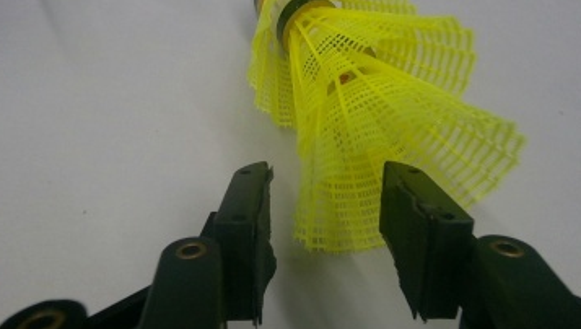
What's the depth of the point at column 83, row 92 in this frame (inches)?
5.9 inches
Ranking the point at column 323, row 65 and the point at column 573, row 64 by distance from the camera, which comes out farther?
The point at column 573, row 64
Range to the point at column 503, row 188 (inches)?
5.5 inches
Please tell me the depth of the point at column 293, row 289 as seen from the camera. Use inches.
4.6 inches
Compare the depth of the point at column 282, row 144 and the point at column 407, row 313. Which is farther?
The point at column 282, row 144
